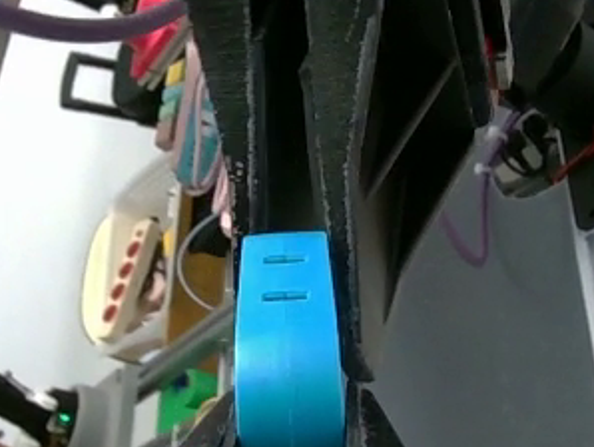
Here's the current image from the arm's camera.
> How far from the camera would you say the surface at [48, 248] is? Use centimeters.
Around 189.5 centimeters.
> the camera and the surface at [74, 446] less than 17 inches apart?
no
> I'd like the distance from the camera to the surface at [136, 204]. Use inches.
I'd estimate 61.8 inches.
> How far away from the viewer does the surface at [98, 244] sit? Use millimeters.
Approximately 1572 millimeters.
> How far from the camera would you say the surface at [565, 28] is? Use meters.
About 0.465 meters.
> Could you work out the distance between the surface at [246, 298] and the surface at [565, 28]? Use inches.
~15.6 inches
